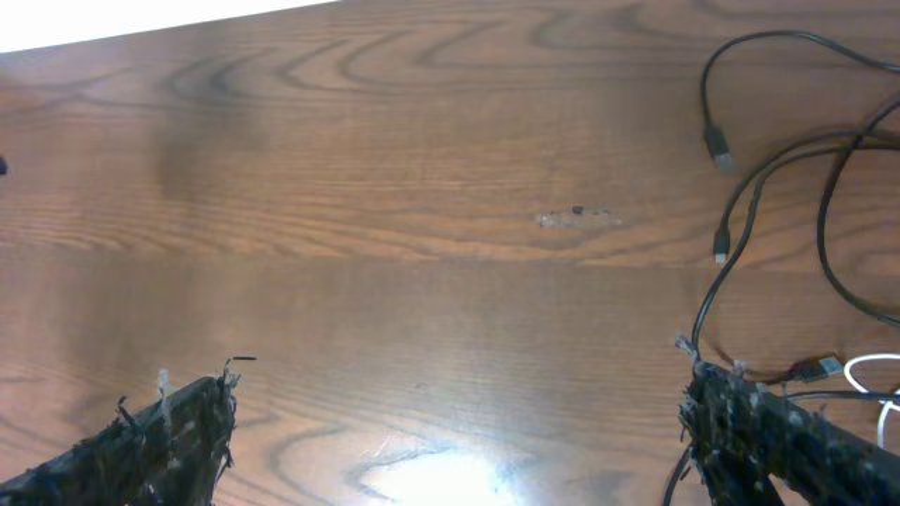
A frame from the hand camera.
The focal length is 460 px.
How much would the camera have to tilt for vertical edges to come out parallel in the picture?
Approx. 70°
